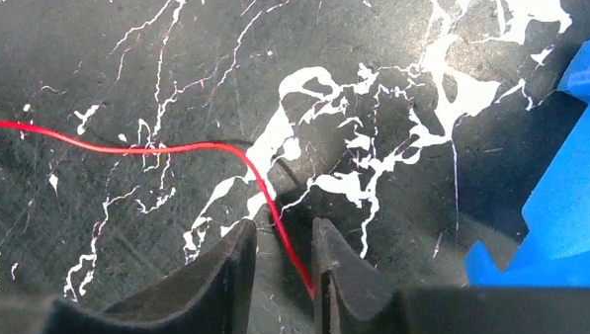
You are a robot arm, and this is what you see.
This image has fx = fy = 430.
Q1. Is the spot at pixel [426, 69] further away from the camera than the spot at pixel [39, 149]?
A1. No.

Q2. How much distance separates the camera from the spot at pixel [384, 115]? Use a full sentence.
A2. The image puts the spot at pixel [384, 115] at a depth of 150 mm.

Q3. How far is the spot at pixel [384, 115] away from the spot at pixel [448, 276]? Use a full sentence.
A3. The spot at pixel [384, 115] and the spot at pixel [448, 276] are 62 mm apart.

